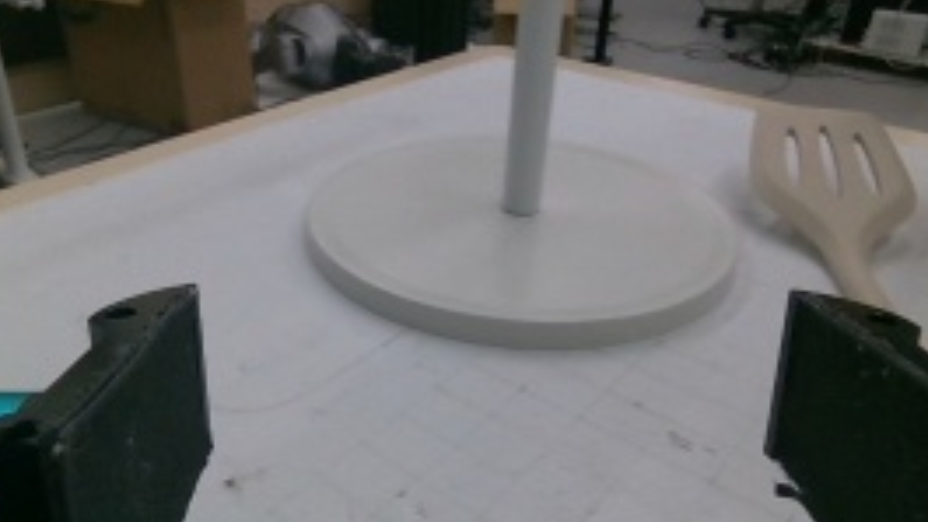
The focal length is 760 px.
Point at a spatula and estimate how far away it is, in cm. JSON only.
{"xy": [835, 183], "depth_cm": 38.2}
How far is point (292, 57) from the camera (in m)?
2.47
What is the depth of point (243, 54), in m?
2.29
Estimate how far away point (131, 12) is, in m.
2.12
